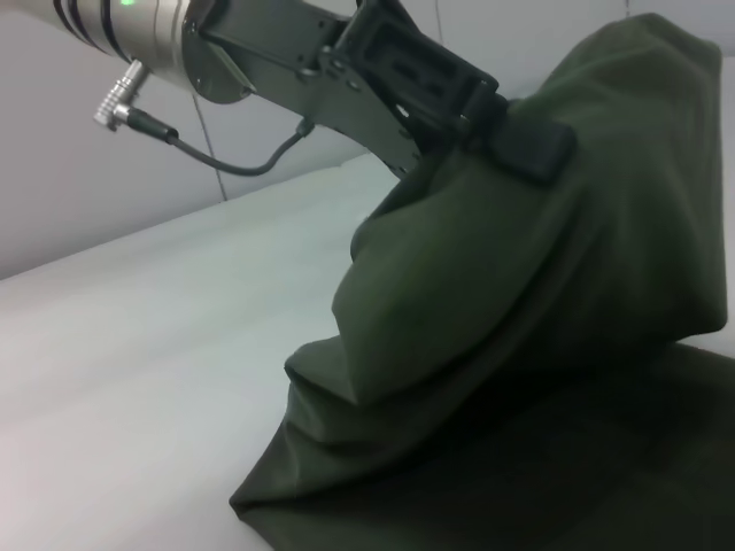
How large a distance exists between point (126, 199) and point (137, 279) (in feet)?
0.655

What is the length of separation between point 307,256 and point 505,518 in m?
0.399

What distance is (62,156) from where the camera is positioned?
0.812 metres

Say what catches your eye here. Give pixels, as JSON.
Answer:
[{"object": "cable", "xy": [248, 172]}, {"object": "shirt", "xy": [516, 323]}]

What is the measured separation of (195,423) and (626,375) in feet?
0.844

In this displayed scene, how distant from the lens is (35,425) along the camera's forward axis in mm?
480

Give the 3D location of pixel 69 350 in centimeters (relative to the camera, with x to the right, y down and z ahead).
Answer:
(-25.2, 6.1, 58.0)

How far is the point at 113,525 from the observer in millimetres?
365

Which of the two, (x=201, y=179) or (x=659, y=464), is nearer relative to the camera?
(x=659, y=464)

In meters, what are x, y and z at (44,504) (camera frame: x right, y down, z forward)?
(-0.185, 0.128, 0.395)

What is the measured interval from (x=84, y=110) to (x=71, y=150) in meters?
0.049

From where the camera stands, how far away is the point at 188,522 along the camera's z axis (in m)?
0.354

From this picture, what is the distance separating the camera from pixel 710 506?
290 millimetres

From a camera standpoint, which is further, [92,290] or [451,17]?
[451,17]

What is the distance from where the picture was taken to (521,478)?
0.330m

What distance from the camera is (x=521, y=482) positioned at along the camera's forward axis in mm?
327

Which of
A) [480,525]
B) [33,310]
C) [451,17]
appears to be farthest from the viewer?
[451,17]

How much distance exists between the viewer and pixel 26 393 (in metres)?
0.526
